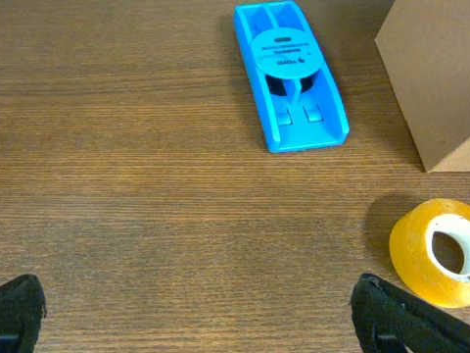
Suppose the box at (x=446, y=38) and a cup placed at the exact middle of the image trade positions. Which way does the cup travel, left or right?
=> right
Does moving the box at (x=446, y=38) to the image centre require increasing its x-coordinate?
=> no
